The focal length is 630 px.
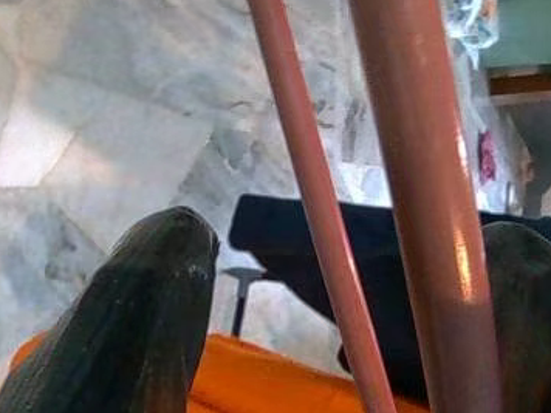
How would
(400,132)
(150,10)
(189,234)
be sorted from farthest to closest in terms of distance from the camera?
(150,10), (189,234), (400,132)

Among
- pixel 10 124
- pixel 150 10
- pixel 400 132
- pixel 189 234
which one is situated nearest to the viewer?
pixel 400 132

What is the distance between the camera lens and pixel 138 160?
1.01 m

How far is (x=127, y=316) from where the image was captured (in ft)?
0.22

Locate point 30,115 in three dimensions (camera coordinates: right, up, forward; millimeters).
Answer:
(-332, 123, 856)

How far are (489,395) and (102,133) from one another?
3.070ft

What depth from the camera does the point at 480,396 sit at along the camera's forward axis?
0.241 ft

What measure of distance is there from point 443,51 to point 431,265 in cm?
2.3

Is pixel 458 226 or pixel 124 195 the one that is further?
pixel 124 195

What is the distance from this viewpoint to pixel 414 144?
0.07 meters

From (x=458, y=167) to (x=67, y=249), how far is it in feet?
2.93

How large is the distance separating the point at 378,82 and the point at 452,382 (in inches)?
1.42

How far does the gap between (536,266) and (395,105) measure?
0.101 feet

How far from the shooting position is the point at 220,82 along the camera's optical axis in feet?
3.89

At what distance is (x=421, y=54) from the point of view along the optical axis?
0.06 meters

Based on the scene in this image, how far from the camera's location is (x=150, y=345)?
66 mm

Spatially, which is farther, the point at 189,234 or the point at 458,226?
the point at 189,234

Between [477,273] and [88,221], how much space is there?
91.1 centimetres

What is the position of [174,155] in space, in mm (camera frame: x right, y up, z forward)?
(-174, 87, 1083)

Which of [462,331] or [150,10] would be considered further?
[150,10]

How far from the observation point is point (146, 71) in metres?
1.03

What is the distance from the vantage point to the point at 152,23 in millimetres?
1040

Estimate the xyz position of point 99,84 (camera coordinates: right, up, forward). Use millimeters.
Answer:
(-263, 183, 950)
